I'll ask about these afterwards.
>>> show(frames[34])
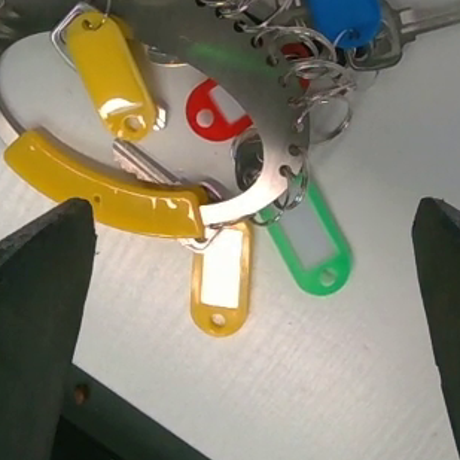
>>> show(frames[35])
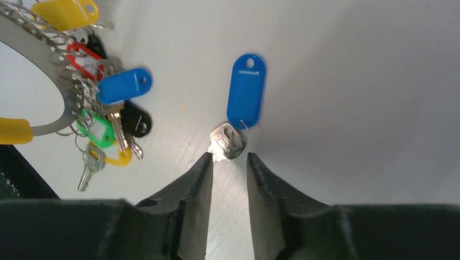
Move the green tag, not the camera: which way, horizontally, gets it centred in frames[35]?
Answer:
right
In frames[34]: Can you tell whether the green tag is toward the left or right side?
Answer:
right
